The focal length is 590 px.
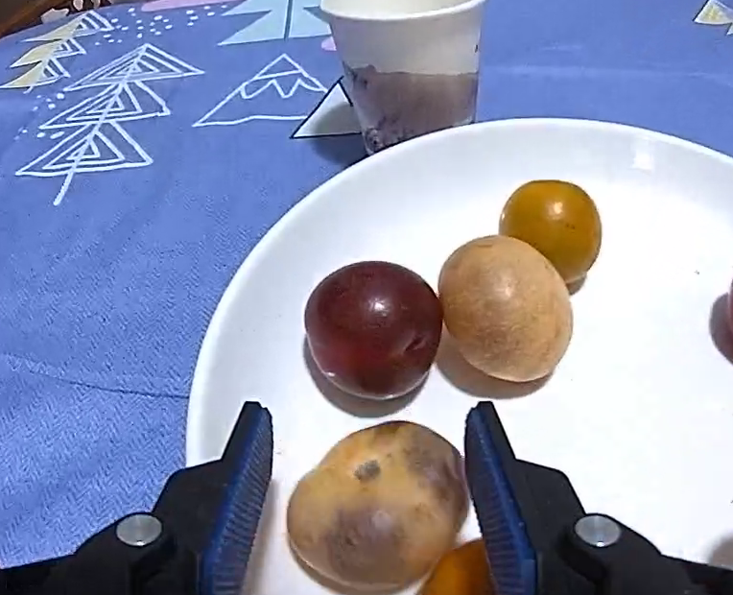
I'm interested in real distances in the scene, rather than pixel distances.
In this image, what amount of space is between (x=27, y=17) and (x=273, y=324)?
0.933 meters

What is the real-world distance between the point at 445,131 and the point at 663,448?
14.5 cm

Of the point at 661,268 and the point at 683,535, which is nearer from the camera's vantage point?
the point at 683,535

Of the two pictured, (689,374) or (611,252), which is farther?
(611,252)

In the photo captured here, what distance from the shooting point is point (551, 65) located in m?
0.357

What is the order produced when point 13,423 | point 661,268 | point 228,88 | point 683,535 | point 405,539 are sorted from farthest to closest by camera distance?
1. point 228,88
2. point 661,268
3. point 13,423
4. point 683,535
5. point 405,539

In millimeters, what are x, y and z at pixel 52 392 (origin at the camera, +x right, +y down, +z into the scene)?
(-114, 36, 192)

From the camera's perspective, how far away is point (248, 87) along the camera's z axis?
1.134 ft

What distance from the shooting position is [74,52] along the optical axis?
401 millimetres

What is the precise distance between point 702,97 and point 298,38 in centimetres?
28.7

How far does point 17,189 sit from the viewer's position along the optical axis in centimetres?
28.0

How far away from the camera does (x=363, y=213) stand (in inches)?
8.38

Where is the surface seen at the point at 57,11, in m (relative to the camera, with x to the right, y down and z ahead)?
(-0.557, -0.508, 0.863)

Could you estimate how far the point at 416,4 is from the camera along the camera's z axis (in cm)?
25.8

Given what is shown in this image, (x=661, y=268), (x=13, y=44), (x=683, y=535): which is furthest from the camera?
(x=13, y=44)

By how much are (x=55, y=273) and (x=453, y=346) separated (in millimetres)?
174

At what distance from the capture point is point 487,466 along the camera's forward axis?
101mm

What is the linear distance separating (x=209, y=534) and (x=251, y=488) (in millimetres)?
22

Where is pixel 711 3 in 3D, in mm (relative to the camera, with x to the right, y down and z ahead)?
(353, -296, 471)

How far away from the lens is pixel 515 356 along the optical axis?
0.164m

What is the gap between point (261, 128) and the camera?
1.021 ft

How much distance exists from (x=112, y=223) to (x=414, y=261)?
0.475 ft

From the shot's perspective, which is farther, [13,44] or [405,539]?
[13,44]
